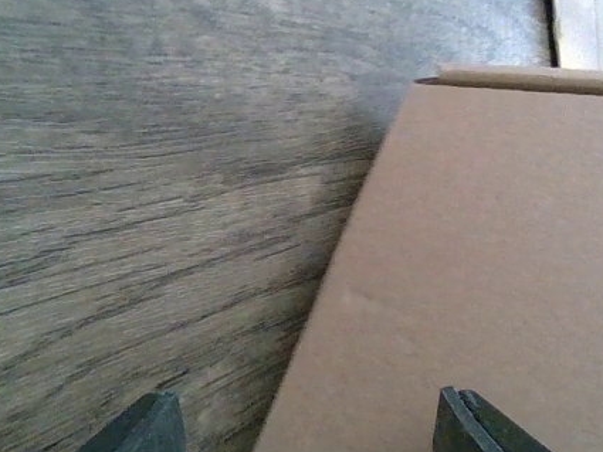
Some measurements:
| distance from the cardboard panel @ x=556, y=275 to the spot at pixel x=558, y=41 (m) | 0.18 |
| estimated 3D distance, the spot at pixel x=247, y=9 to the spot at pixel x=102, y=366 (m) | 0.08 |
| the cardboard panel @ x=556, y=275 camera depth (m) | 0.11 |
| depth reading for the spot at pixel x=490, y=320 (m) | 0.11 |
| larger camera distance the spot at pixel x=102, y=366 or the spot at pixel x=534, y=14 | spot at pixel x=534, y=14 |
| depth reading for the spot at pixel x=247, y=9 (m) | 0.12 |
